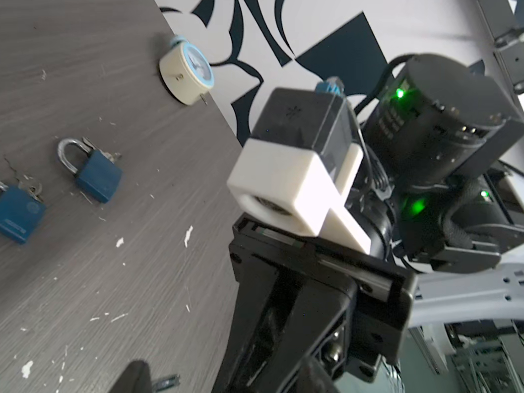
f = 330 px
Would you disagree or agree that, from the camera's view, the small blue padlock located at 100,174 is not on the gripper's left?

disagree

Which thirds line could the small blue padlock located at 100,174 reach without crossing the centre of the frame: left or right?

left

